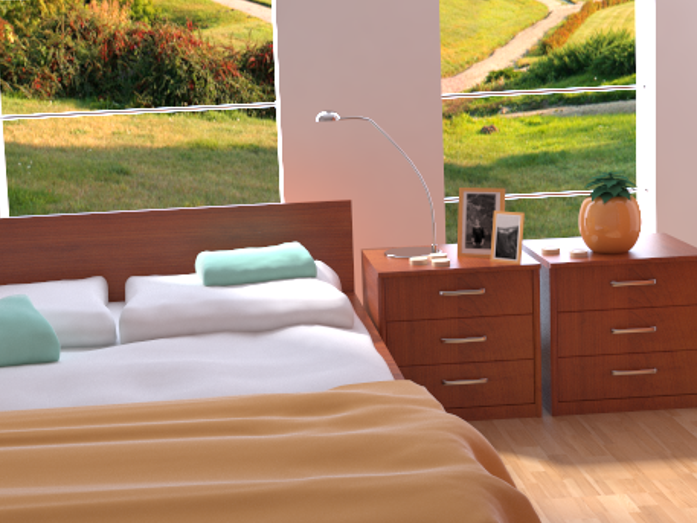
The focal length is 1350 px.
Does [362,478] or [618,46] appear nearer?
[362,478]

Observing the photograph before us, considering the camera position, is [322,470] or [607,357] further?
[607,357]

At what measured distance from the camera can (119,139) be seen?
6.23 meters

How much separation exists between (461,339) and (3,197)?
1.58 m

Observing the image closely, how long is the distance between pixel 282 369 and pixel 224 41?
333 cm

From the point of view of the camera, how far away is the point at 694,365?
377cm

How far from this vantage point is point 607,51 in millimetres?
6135

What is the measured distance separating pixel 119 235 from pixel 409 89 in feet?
3.36

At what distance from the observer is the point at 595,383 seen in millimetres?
3750

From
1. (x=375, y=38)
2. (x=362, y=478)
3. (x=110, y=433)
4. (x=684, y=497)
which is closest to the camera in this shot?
(x=362, y=478)

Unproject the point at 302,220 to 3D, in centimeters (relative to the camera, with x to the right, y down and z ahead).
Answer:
(-14, -12, 403)

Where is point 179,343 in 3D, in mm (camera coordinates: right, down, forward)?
(-423, 205, 3371)

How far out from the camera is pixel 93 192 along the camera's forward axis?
6.24 meters

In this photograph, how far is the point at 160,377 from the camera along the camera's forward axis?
121 inches

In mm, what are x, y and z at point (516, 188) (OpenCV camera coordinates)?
(774, -341, 6315)

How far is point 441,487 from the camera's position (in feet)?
7.48

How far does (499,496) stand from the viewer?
2.33 meters

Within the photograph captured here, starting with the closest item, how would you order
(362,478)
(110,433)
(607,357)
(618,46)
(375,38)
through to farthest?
(362,478) → (110,433) → (607,357) → (375,38) → (618,46)

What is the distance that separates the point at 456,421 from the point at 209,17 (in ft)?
12.9

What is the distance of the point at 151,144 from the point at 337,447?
4.00 metres

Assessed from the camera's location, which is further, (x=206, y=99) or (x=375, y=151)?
(x=206, y=99)

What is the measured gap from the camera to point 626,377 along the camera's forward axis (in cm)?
376

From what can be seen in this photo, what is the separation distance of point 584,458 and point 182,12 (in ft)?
11.4
